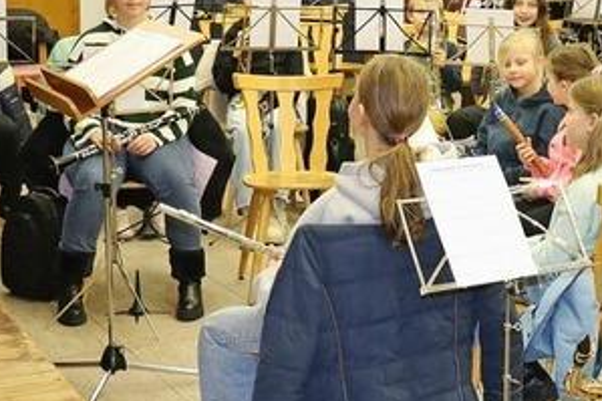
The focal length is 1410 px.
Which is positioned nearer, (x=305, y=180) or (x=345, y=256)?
(x=345, y=256)

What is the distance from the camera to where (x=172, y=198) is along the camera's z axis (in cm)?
516

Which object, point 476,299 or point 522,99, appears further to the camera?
point 522,99

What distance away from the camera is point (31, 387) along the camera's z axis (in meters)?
3.98

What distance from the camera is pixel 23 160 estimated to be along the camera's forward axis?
5.53m

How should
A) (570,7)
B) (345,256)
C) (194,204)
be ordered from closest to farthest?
1. (345,256)
2. (194,204)
3. (570,7)

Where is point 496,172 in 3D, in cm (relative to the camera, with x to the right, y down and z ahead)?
(43, -6, 311)

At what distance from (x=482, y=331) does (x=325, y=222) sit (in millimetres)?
504

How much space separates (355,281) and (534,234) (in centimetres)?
194

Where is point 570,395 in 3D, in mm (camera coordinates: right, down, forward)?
(718, 521, 3700)

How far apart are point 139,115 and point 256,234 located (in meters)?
0.69

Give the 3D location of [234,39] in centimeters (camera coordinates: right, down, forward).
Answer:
(-34, -83, 730)

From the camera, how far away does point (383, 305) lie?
301 cm

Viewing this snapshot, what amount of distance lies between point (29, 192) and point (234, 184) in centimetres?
112

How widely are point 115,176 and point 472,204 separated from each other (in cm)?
223

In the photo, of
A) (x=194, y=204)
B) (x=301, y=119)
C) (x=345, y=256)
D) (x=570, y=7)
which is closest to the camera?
(x=345, y=256)

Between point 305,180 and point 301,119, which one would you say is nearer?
point 305,180

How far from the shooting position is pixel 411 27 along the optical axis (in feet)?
25.1

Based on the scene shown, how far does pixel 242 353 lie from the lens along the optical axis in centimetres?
344

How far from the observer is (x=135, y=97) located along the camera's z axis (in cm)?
525

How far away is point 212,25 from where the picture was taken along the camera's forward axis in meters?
7.78

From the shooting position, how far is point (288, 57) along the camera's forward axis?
291 inches

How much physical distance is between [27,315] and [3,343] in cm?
91
